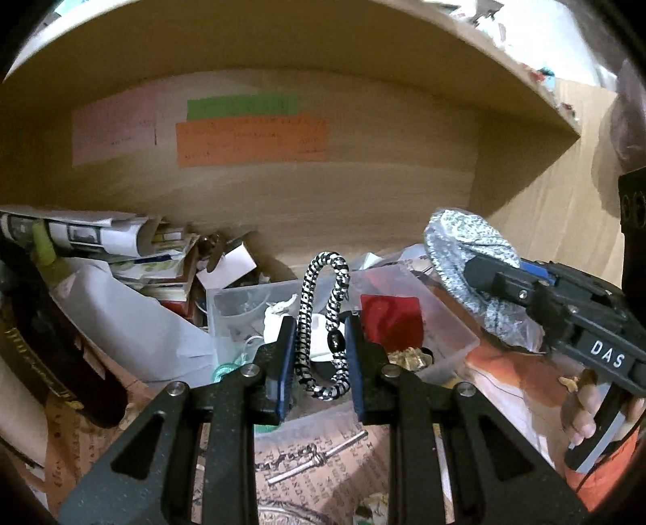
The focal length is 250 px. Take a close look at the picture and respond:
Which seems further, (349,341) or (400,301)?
(400,301)

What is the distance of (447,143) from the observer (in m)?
0.371

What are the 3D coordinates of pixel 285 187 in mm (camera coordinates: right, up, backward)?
(-53, 103, -337)

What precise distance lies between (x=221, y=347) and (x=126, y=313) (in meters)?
0.108

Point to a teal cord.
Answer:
(230, 366)

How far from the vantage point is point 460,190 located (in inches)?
17.07

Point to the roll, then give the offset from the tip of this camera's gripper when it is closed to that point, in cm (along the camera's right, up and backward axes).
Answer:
[468, 250], offset (8.4, 4.1, 0.5)

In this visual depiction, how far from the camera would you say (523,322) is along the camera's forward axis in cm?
10.2

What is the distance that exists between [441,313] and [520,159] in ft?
1.050

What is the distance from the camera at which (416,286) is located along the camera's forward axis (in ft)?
1.020

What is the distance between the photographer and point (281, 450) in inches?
6.97

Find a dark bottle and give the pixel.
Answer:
(49, 351)

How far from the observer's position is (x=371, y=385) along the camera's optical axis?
7.5cm

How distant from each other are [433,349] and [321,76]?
0.401 meters

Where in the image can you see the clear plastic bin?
(452, 323)

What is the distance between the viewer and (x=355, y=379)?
0.083 m

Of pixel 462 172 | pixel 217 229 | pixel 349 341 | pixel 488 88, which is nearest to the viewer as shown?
pixel 349 341

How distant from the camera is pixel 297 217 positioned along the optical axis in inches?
14.37

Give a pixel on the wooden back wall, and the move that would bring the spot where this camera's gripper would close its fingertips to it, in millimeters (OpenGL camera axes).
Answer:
(323, 194), offset (1, 133, -229)

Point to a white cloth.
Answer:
(279,323)

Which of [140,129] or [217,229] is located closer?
[140,129]

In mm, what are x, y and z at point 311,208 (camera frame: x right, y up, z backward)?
(-18, 79, -365)

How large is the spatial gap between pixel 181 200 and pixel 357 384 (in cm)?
32.4
